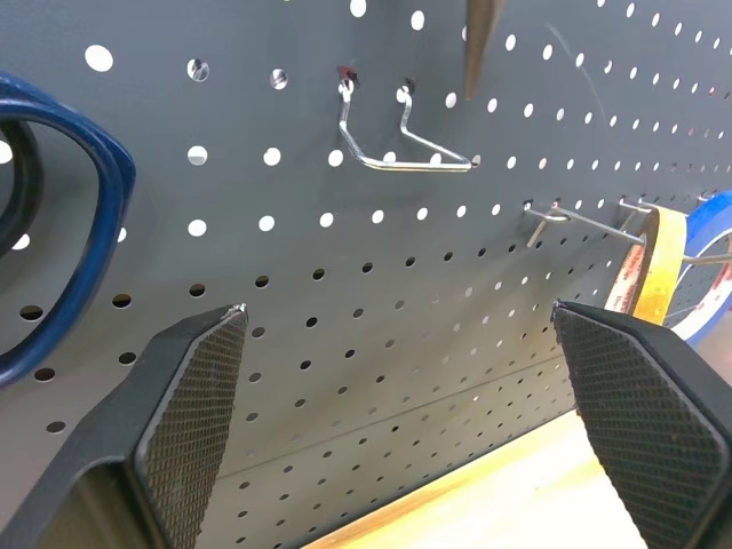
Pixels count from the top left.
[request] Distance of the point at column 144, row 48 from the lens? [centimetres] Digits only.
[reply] 11.4
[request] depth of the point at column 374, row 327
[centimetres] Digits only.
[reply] 21.2
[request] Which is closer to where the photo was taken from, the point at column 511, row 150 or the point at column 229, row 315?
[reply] point at column 229, row 315
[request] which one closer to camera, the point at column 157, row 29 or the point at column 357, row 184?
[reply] point at column 157, row 29
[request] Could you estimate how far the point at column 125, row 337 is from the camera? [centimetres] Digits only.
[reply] 15.0
